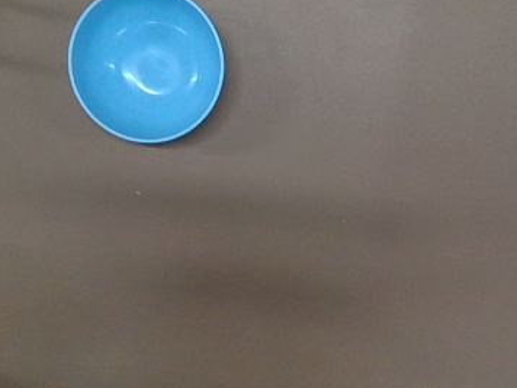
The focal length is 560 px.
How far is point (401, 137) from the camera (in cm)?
55.1
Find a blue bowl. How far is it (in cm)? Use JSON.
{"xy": [147, 64], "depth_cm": 52.4}
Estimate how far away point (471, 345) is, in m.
0.59
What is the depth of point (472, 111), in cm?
54.6
